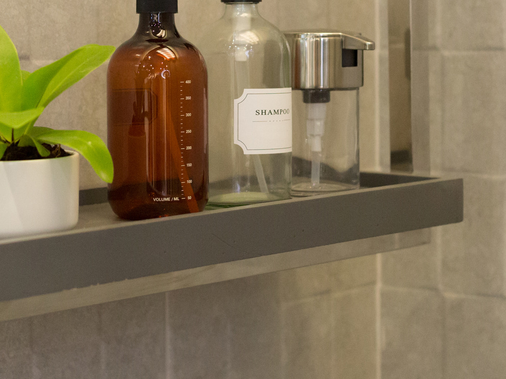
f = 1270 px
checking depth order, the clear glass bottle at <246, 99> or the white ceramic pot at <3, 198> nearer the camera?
the white ceramic pot

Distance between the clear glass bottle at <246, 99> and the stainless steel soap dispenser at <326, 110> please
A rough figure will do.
16 cm

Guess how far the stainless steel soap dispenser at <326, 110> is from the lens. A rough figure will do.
115 cm

